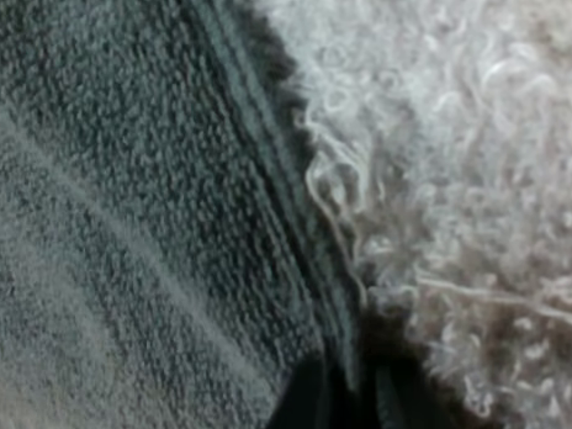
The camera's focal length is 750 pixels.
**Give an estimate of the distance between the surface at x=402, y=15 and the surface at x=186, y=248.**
6.0 centimetres

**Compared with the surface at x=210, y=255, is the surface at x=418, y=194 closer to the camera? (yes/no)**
Yes

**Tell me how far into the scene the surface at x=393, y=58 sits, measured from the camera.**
10.0 centimetres

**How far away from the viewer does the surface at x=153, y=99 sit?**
13.2 centimetres

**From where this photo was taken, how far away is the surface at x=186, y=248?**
13.6 centimetres

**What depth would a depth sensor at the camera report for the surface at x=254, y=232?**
12.5 centimetres

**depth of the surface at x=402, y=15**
9.8 centimetres

